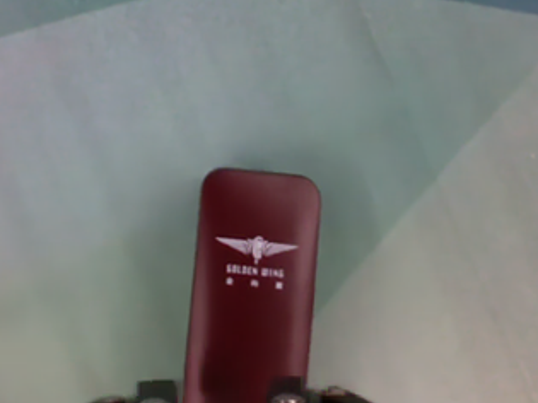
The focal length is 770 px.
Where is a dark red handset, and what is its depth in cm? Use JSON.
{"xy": [250, 320], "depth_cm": 29.6}
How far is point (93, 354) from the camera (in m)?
0.33
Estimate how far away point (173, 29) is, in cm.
32.0
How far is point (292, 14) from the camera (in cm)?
32.2
